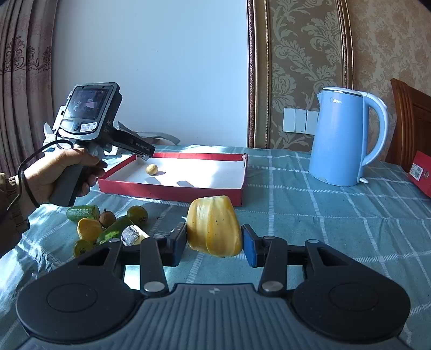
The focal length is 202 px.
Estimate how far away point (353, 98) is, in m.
0.345
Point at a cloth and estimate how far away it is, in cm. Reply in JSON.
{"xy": [323, 215], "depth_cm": 32.0}
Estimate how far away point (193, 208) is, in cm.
13.6
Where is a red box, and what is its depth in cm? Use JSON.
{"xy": [172, 192], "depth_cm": 36.3}
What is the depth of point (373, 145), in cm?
64.9
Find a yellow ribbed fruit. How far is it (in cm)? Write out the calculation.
Position in the image: (213, 226)
Endpoints: (211, 196), (215, 256)
Apparent size = √((215 - 211)² + (256 - 196)²) = 60 px
Physical size ≈ 4.0 cm
Distance from the camera = focal length · physical size / apparent size = 202 · 4.0 / 60 = 13.5 cm
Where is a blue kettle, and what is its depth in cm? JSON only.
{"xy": [347, 137], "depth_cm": 38.3}
